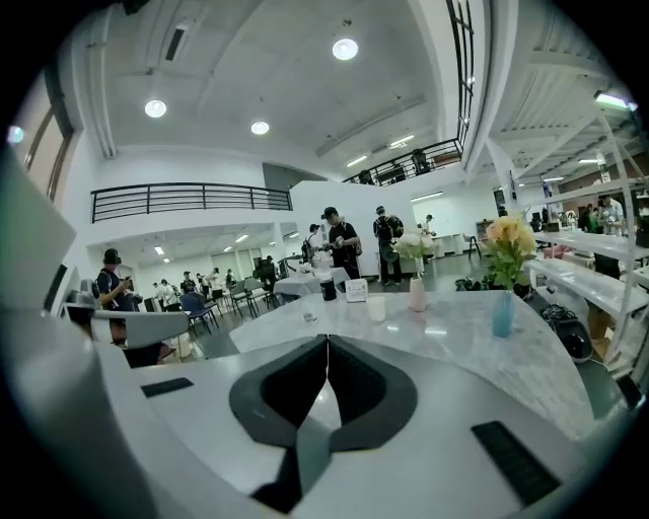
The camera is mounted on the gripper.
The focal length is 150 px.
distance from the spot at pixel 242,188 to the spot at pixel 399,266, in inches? Roughly 198.0 in in a straight line.
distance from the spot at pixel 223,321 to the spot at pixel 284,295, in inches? Roughly 84.9 in in a straight line.
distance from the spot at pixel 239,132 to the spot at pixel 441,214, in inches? Roughly 288.7 in in a straight line.
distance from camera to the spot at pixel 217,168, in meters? Depth: 3.680 m.
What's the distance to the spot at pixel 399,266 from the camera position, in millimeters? I'd say 3138 mm.
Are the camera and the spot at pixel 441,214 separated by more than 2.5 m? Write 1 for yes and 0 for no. 1
